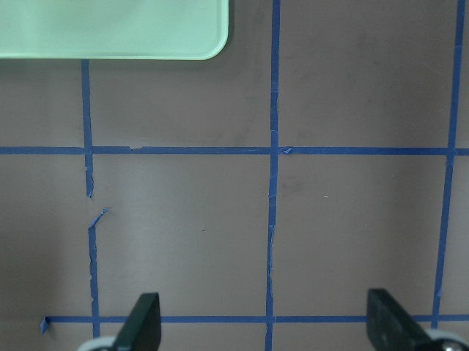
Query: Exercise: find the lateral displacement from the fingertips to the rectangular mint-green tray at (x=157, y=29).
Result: Left 11.2 centimeters
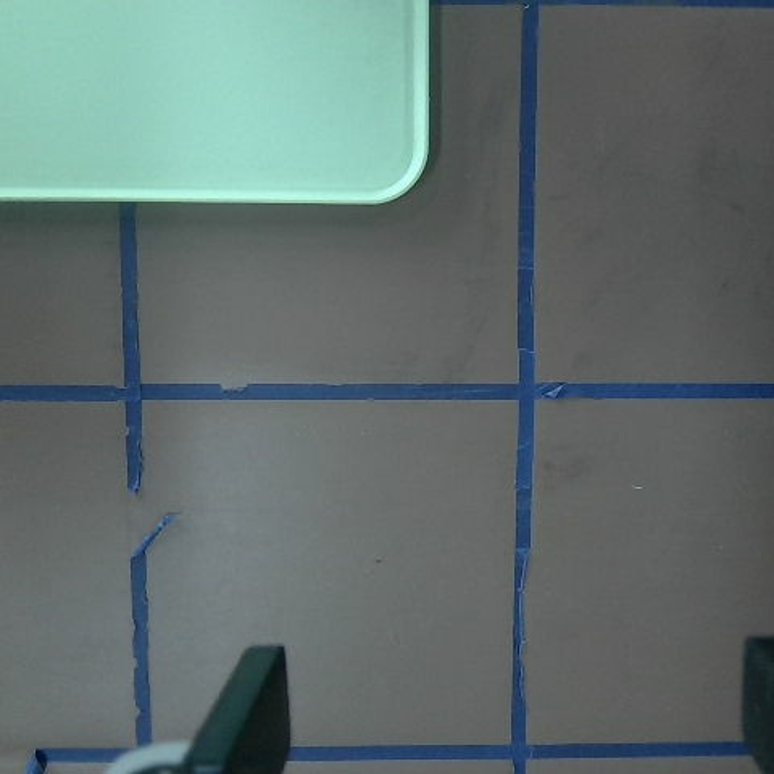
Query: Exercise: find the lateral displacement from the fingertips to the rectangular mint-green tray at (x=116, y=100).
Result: Left 21.2 centimeters
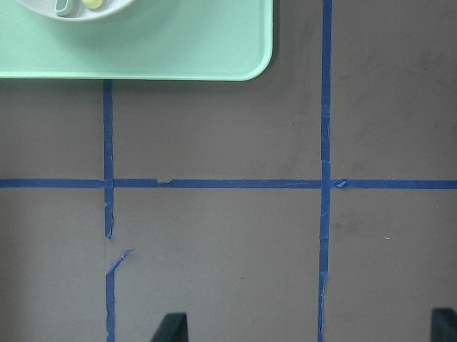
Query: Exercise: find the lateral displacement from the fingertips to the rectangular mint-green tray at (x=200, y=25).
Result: Left 9.8 centimeters
